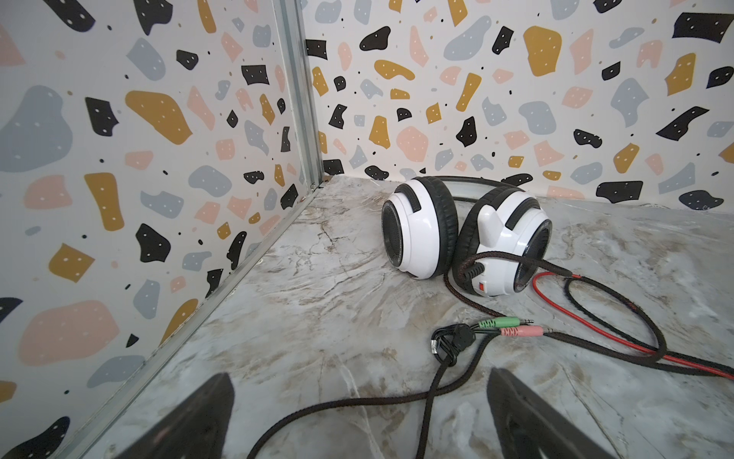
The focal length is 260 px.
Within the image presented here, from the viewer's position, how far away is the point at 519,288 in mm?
235

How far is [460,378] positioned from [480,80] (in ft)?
1.28

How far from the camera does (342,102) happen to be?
0.47 meters

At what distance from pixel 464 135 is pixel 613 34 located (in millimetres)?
196

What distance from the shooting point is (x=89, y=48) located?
21.6 centimetres

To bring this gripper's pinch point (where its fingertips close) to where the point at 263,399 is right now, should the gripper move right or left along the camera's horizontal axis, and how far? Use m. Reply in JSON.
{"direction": "left", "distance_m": 0.077}

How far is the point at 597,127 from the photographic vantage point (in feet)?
1.24

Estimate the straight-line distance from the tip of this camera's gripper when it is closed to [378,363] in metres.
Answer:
0.14

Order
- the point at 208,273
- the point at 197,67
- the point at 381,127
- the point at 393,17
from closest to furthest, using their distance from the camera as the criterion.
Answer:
the point at 197,67 → the point at 208,273 → the point at 393,17 → the point at 381,127

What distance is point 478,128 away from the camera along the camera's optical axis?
1.391 feet

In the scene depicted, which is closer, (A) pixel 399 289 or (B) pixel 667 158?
(A) pixel 399 289

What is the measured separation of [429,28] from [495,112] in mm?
154

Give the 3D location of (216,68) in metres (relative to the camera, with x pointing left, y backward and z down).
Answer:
(0.183, -0.322, -0.202)

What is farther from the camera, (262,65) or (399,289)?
(262,65)

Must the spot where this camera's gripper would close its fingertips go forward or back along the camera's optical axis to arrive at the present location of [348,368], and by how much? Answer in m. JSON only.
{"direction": "forward", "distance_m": 0.124}

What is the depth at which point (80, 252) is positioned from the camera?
0.738ft

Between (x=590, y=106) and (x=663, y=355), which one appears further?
(x=590, y=106)

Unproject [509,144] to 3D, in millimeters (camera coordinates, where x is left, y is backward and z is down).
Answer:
(-242, -423, -149)

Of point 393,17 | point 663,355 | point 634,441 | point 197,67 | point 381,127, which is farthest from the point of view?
point 381,127

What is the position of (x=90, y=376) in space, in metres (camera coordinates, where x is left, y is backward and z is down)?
(0.254, -0.239, 0.117)

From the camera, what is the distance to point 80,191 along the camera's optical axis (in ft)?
0.72

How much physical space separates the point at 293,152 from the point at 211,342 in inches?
13.73

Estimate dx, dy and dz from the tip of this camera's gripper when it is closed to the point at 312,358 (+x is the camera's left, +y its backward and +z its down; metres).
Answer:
(0.043, -0.133, 0.045)

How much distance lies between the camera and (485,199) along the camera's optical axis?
23.2 centimetres

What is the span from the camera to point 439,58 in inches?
15.30

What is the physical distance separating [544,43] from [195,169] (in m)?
0.48

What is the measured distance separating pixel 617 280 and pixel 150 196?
0.50 m
